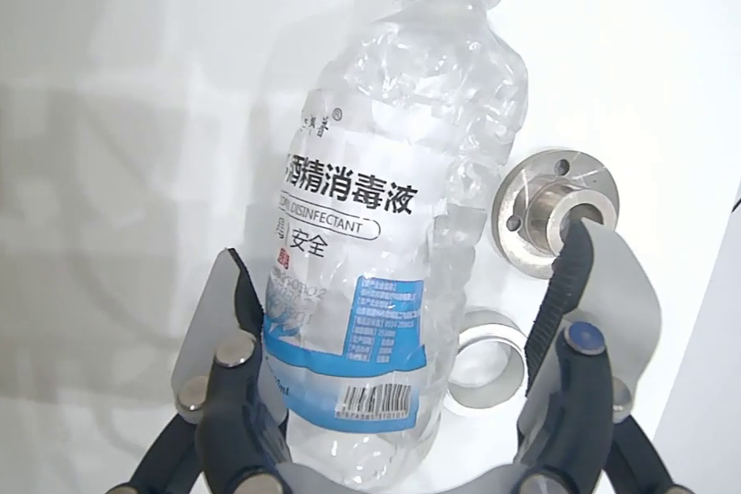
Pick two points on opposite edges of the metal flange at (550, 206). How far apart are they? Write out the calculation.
Actual size ≈ 5.9 cm
Endpoints: (497, 247), (604, 167)
Size in pixels = √((604 − 497)² + (247 − 167)²) = 134 px
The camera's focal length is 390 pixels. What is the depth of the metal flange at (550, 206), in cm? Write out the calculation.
Distance = focal length × actual size / size in pixels = 390 × 5.9 / 134 = 17.2 cm
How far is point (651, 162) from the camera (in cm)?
17.6
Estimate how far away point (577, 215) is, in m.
0.161
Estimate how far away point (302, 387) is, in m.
0.110
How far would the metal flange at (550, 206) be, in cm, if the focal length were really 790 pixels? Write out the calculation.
Distance = focal length × actual size / size in pixels = 790 × 5.9 / 134 = 34.8 cm
